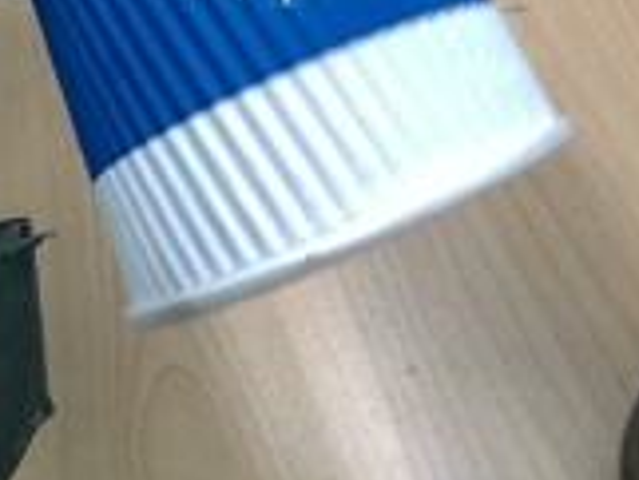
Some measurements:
Give a pixel on the cup, and its distance along the optical axis in cm. Write N/A for anything that's not in the picture.
x=275, y=25, 11.0 centimetres
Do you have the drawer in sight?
no
